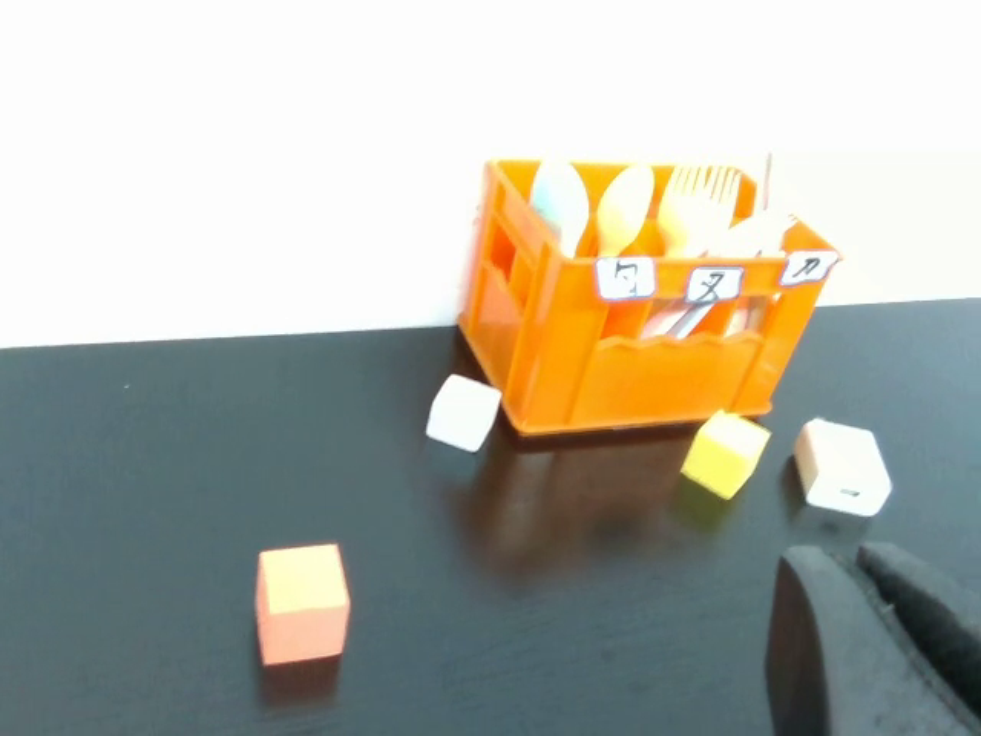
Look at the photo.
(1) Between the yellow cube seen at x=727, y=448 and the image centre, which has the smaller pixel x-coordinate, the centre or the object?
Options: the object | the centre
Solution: the centre
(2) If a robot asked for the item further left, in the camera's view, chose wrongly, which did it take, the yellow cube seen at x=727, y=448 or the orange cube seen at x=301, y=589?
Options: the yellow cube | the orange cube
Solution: the yellow cube
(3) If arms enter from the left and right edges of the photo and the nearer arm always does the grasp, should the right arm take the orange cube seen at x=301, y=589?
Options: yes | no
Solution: no
